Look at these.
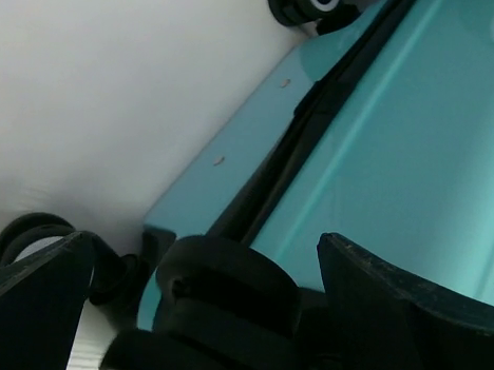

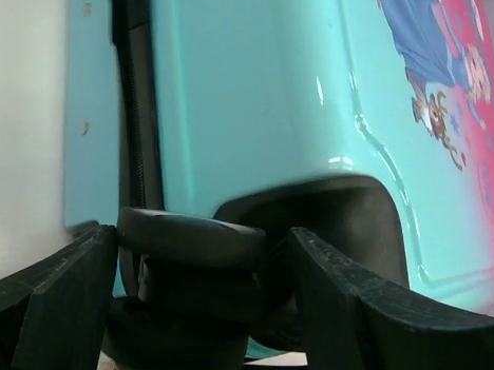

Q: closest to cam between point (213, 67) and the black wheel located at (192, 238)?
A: The black wheel located at (192, 238) sits closer.
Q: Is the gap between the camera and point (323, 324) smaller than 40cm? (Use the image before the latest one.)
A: Yes
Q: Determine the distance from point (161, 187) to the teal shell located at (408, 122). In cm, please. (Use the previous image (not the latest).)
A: 19.1cm or so.
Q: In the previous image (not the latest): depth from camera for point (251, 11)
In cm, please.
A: Roughly 38.5cm.
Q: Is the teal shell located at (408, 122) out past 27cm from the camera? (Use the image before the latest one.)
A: No
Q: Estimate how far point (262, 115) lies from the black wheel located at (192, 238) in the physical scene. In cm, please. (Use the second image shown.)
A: Best guess: 6.1cm.
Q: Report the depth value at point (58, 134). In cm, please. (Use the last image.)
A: Looks like 31.8cm.
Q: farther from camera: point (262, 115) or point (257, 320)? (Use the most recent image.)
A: Farther: point (262, 115)
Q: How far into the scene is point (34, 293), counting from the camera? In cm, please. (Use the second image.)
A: That's 8.3cm.
